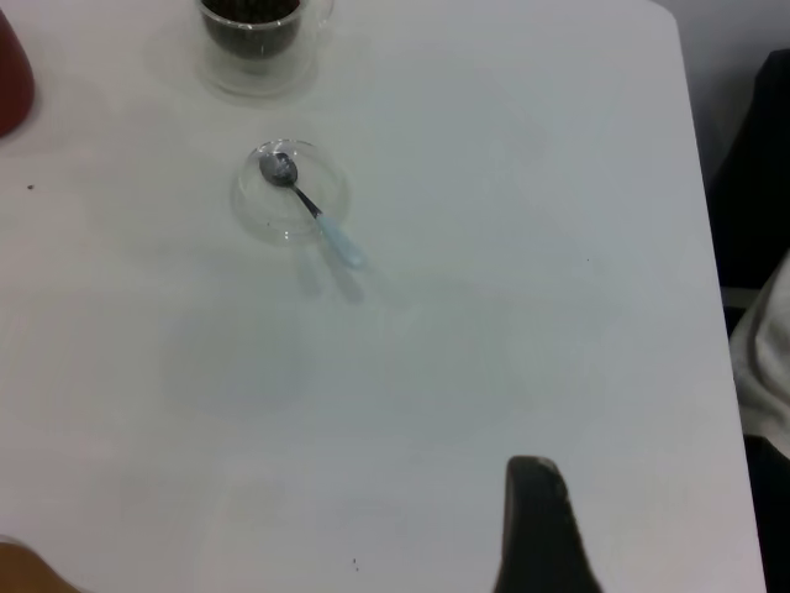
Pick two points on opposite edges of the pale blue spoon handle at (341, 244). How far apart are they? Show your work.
Actual size ~ 5.2 cm
Edges: (316, 216), (361, 266)
Size in the image = sqrt((361 - 316)**2 + (266 - 216)**2) = 67 px
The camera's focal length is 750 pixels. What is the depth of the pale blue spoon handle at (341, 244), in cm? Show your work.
Depth = focal length * actual size / size in the image = 750 * 5.2 / 67 = 58.2 cm
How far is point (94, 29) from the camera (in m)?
0.621
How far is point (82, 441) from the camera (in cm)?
45.5
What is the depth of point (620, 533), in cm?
46.6
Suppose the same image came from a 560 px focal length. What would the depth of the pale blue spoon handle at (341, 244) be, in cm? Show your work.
Depth = focal length * actual size / size in the image = 560 * 5.2 / 67 = 43.5 cm
